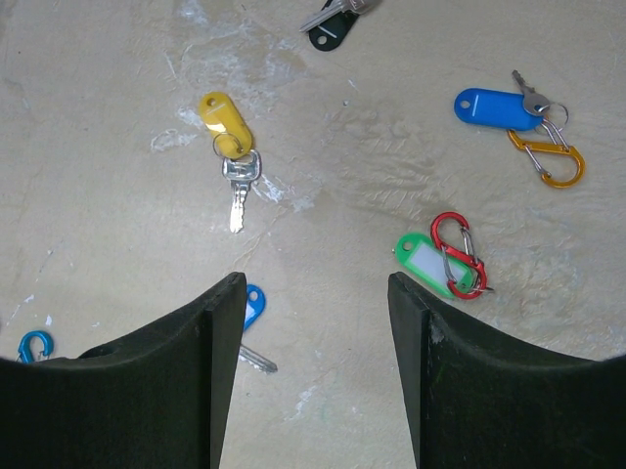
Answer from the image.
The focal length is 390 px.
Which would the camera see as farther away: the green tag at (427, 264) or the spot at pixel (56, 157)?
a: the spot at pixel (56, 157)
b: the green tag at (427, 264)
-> a: the spot at pixel (56, 157)
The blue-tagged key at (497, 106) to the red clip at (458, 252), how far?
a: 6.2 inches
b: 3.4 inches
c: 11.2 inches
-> b: 3.4 inches
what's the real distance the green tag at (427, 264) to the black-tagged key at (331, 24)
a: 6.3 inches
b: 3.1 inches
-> a: 6.3 inches
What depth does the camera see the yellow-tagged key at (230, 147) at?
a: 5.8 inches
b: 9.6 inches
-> b: 9.6 inches
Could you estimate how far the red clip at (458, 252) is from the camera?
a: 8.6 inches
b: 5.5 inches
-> a: 8.6 inches
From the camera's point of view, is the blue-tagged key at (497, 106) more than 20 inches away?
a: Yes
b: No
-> b: No
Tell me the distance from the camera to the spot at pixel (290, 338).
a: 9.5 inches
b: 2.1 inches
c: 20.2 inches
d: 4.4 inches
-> a: 9.5 inches
